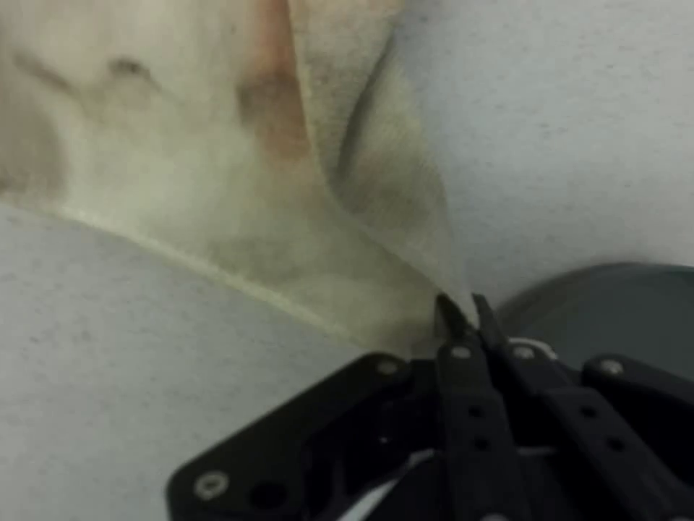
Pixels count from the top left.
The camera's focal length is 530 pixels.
- Find the distance between point (301, 477) and the camera.
[1] 2 inches [2] 4 inches
- [2] 4 inches
- Find the distance between point (442, 296) and the camera.
[1] 2 inches [2] 6 inches [3] 4 inches [4] 11 inches
- [2] 6 inches
- Find the distance between point (97, 443) and the camera.
[1] 6 inches [2] 3 inches [3] 10 inches
- [3] 10 inches
- Find the distance between point (178, 374) and the camera.
[1] 6 inches [2] 10 inches
- [2] 10 inches
- Find the distance between point (196, 299) and the camera.
[1] 6 inches [2] 9 inches
- [2] 9 inches
